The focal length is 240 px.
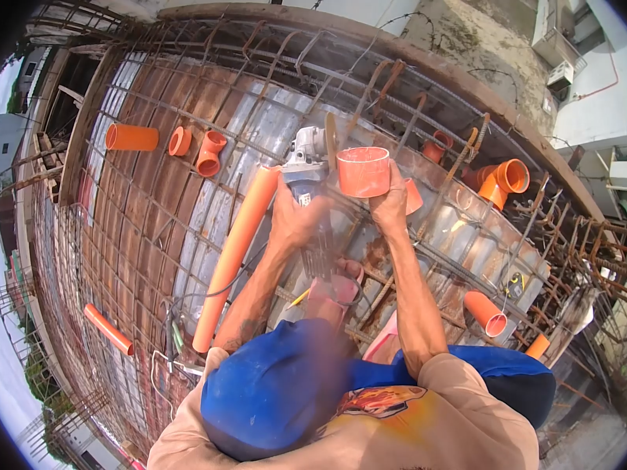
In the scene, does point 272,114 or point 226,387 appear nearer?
point 226,387

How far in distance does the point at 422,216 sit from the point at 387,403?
16.94 inches

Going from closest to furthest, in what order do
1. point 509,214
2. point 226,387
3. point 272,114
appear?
point 226,387
point 272,114
point 509,214

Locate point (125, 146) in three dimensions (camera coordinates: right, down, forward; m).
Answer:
(-0.622, -0.293, 0.575)

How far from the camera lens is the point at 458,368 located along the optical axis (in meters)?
0.244

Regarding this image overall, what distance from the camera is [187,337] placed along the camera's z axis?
0.792 metres

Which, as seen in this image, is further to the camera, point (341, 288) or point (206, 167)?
point (206, 167)

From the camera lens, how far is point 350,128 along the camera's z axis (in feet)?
1.670

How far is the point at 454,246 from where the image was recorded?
1.776 feet

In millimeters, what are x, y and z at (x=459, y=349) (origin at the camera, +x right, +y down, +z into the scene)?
(269, 214, 350)

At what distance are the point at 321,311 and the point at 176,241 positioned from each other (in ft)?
1.777

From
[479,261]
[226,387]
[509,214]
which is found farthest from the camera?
[509,214]

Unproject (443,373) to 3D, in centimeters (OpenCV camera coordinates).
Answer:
(17.1, 18.5, 24.9)

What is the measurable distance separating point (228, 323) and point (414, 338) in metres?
0.288

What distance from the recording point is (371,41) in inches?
17.51

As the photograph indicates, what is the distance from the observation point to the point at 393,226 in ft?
1.199

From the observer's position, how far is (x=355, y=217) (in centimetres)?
56.6

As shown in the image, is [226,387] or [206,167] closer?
[226,387]

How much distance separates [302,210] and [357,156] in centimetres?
13.4

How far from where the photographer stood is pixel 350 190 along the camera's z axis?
0.351 m

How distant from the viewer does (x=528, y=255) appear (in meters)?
0.492

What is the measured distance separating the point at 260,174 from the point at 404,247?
33.3 centimetres

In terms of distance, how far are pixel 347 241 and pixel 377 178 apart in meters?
0.267
